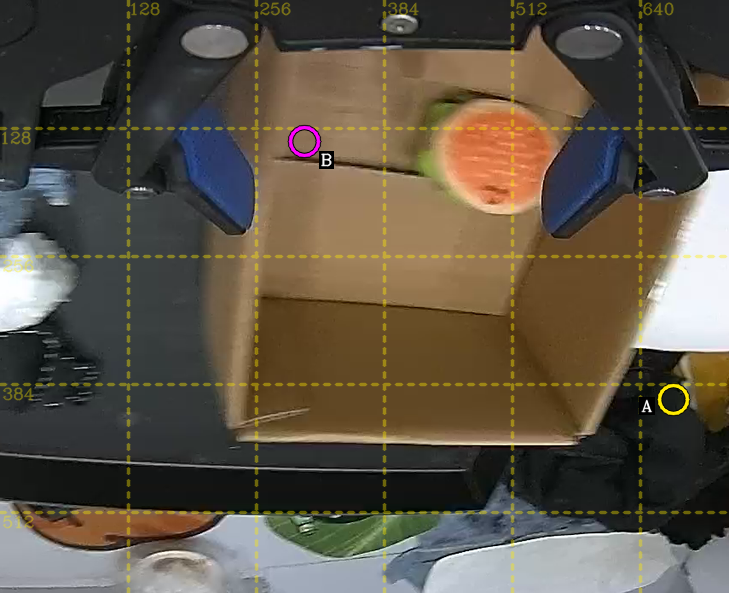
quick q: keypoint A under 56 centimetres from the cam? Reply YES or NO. NO
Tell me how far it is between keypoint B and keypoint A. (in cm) 82.0 centimetres
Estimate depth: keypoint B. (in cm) 26.0 centimetres
